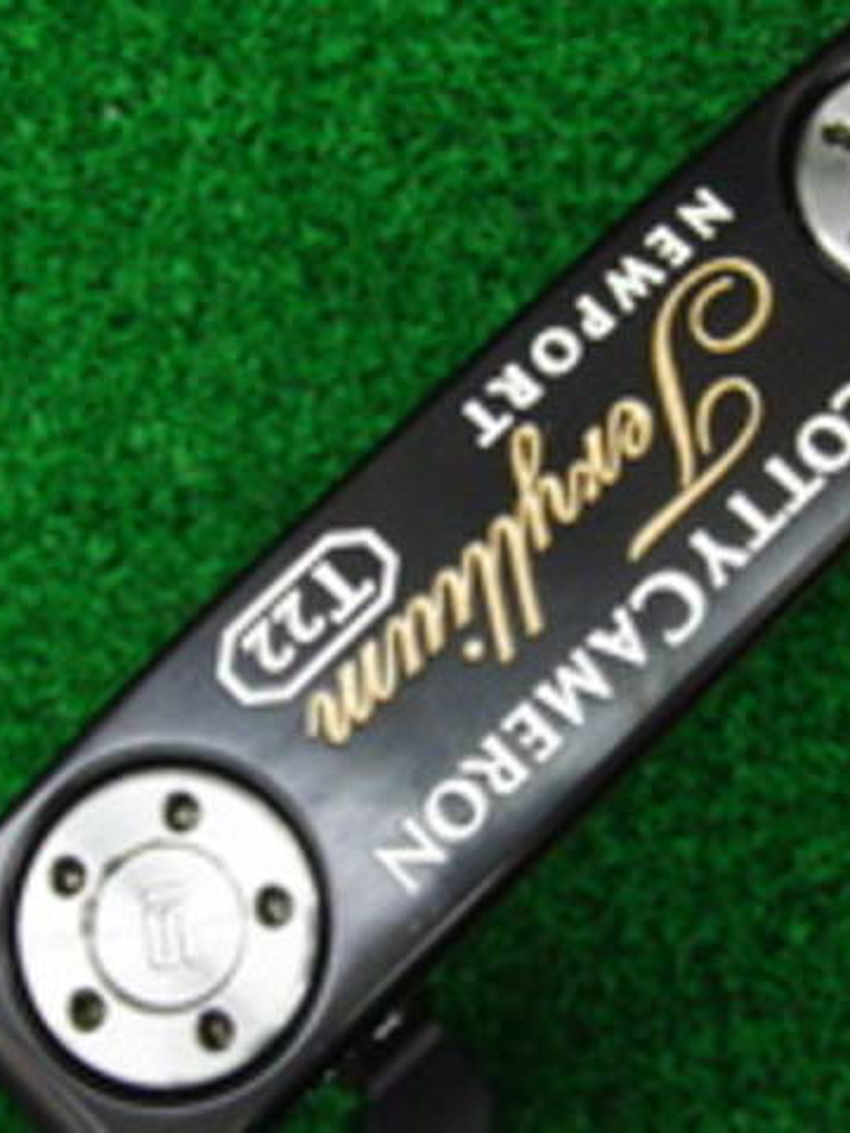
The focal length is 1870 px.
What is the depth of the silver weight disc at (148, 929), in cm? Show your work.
Edge pixels: (166, 766), (166, 1092)
True size ≈ 2.2 cm
Size in pixels = 1092 − 766 = 326 px
Distance from the camera = focal length × true size / size in pixels = 1870 × 2.2 / 326 = 12.6 cm
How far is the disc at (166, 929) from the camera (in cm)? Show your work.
Edge pixels: (166, 766), (166, 1092)
True size ≈ 2.2 cm
Size in pixels = 1092 − 766 = 326 px
Distance from the camera = focal length × true size / size in pixels = 1870 × 2.2 / 326 = 12.6 cm
